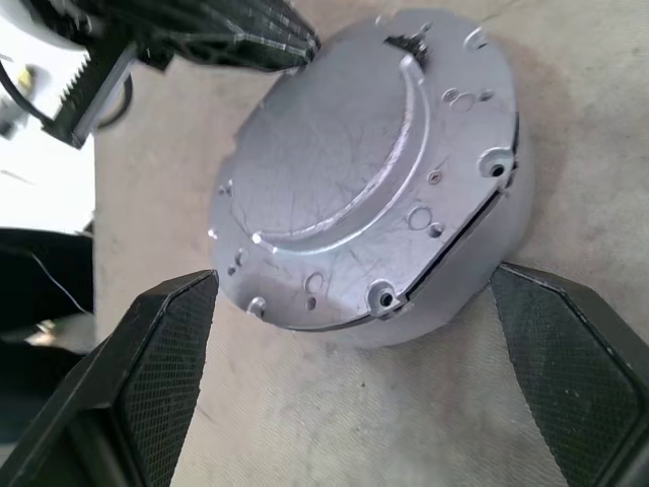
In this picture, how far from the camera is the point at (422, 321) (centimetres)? about 9.2 cm
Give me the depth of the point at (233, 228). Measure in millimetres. about 117 mm
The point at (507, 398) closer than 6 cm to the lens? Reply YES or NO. NO
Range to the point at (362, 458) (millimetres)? about 110 mm
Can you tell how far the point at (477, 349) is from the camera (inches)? about 4.0 in
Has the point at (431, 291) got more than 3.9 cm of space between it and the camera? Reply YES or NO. YES
